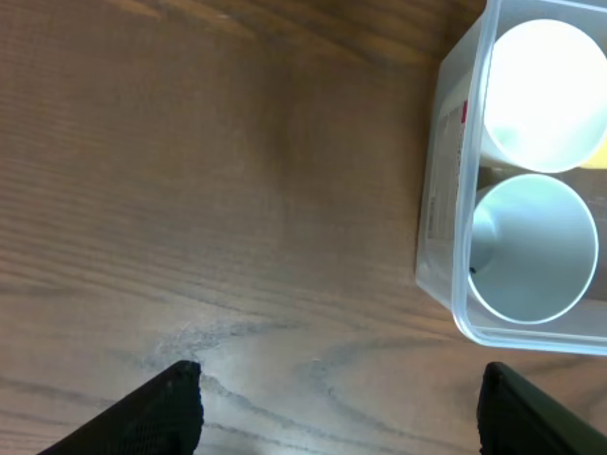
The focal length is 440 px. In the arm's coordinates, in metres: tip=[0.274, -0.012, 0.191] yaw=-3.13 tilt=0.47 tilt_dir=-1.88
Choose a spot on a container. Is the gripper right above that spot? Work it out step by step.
Container: at (439, 243)
Spot straight below the gripper: (284, 275)
Gap right in the picture ≈ 0.083 m
Gap up in the picture ≈ 0.024 m
Picture right, in the arm's axes = (cos(yaw), sin(yaw)) = (cos(-3.13), sin(-3.13)) = (-1.000, -0.012)
Picture up, in the arm's axes = (-sin(yaw), cos(yaw)) = (0.012, -1.000)
Move = gap right × picture right + gap up × picture up = 0.083 × (-1.000, -0.012) + 0.024 × (0.012, -1.000) = (-0.083, -0.025) m
Target = tip + move = (0.274, -0.012) + (-0.083, -0.025) = (0.191, -0.037) m
Length of the move = √((-0.083)² + (-0.025)²) = 0.087 m
Lined up (within 0.02 m)? 0.087 ≥ 0.02, so no
